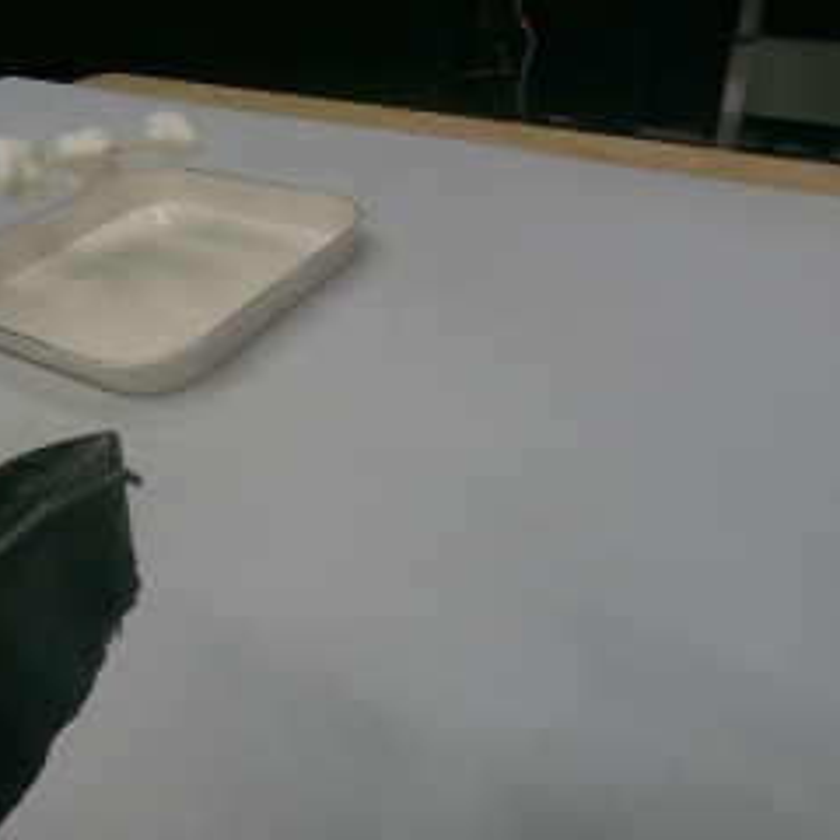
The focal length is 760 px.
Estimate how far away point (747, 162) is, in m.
0.46
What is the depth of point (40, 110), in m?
0.56
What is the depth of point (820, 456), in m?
0.23
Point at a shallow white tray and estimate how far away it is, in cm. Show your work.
Location: (120, 288)
Opposite edges: (8, 350), (326, 195)
Apparent size = sqrt((326 - 8)^2 + (350 - 195)^2) = 354 px
Real size: about 15.7 cm
Distance = focal length * real size / apparent size = 760 * 15.7 / 354 = 33.7 cm
